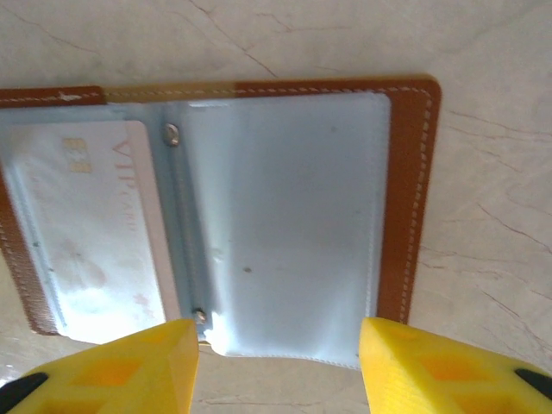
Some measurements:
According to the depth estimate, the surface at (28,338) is 163mm from the camera.
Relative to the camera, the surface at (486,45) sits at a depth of 91mm.
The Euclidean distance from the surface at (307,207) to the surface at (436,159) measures 43mm.
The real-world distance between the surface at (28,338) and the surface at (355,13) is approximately 196mm.
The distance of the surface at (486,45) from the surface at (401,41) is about 22mm.
